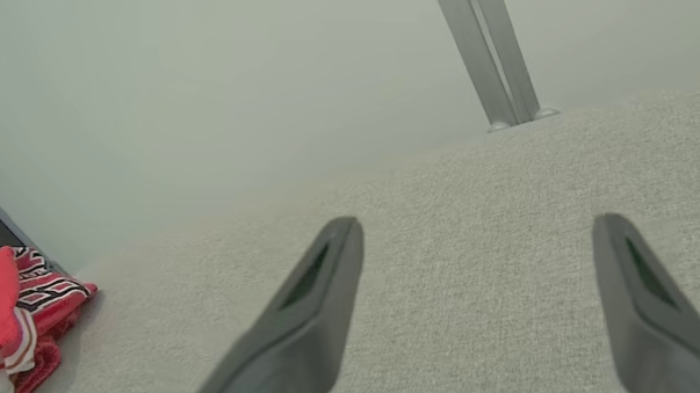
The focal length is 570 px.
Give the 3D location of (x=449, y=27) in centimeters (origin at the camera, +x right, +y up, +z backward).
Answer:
(12.8, 21.8, -72.5)

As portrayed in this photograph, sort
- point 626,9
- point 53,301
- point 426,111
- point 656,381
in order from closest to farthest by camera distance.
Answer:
point 656,381
point 53,301
point 626,9
point 426,111

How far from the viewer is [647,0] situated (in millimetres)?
622

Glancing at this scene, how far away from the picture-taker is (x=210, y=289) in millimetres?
464

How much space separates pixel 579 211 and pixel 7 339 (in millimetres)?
387

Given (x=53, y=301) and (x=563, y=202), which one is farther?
(x=53, y=301)

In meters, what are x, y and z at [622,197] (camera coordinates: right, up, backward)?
(0.155, -0.001, -0.306)

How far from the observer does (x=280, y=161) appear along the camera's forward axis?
943mm

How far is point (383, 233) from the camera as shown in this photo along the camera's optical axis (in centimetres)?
40.4

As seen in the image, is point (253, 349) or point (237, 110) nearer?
point (253, 349)

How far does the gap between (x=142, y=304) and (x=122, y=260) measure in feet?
0.48

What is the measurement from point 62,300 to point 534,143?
15.97 inches

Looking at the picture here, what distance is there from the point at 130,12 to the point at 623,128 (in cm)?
72.9

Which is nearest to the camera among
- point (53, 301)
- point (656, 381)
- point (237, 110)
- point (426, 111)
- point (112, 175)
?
point (656, 381)

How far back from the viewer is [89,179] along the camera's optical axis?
1.10 metres

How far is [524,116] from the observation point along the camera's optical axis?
760 millimetres

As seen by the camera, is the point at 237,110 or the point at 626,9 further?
the point at 237,110

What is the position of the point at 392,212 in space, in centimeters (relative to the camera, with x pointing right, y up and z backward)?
(3.3, -1.2, -42.5)

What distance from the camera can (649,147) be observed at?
334 mm

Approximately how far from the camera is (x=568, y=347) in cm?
24.4

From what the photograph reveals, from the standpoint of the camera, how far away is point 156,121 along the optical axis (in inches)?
38.32

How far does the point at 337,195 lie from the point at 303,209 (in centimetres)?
3.2

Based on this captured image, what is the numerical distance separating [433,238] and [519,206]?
0.192ft
